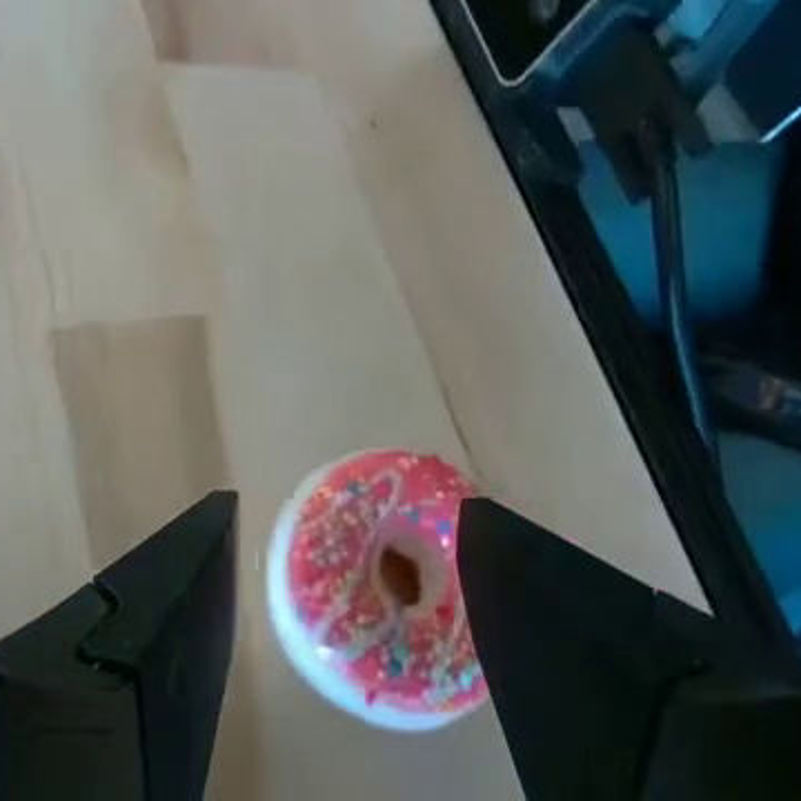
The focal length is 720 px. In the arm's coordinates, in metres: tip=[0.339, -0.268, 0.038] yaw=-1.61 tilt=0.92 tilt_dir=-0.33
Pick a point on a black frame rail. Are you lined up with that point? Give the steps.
Black frame rail: pixel (579, 265)
Going straight down, the gripper lands at: (335, 556)
Error right in the picture ≈ 0.079 m
Error up in the picture ≈ 0.093 m
Picture right, in the arm's axes = (cos(yaw), sin(yaw)) = (cos(-1.61), sin(-1.61)) = (-0.039, -0.999)
Picture up, in the arm's axes = (-sin(yaw), cos(yaw)) = (0.999, -0.039)
Move = error right × picture right + error up × picture up = 0.079 × (-0.039, -0.999) + 0.093 × (0.999, -0.039) = (0.090, -0.083) m
New position = tip + move = (0.339, -0.268) + (0.090, -0.083) = (0.429, -0.351) m
Distance to move = √(0.090² + (-0.083)²) = 0.122 m
Lined up (within 0.02 m)? 0.122 ≥ 0.02, so no
